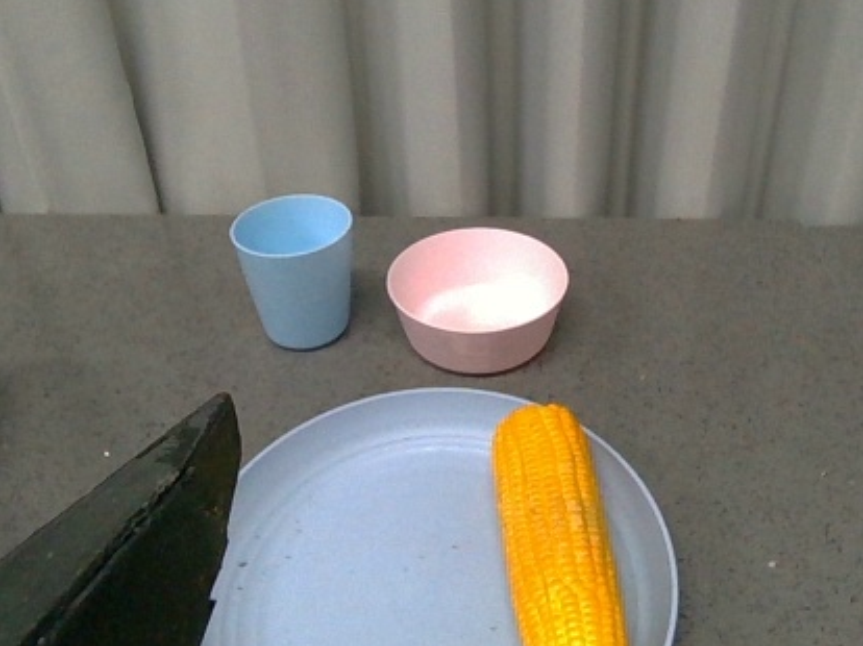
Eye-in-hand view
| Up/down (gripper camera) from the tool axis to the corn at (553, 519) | down |
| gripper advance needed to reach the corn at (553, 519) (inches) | 6.9 |
